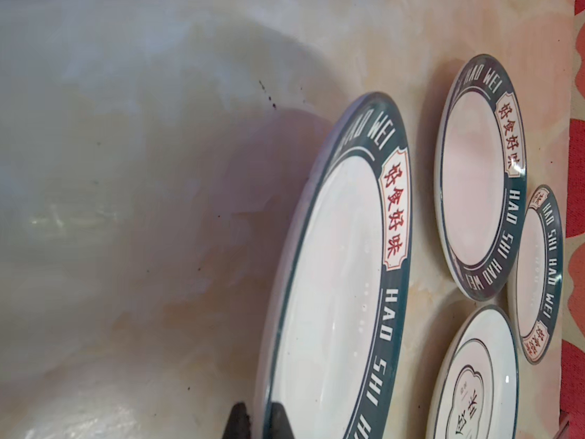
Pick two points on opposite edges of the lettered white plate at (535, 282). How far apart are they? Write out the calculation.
Real span ≈ 17.7 cm
Edges: (524, 356), (548, 186)
Apparent span = √((548 - 524)² + (356 - 186)²) = 172 px
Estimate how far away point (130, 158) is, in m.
0.121
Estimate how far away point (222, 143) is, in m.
0.144
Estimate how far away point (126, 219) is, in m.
0.121
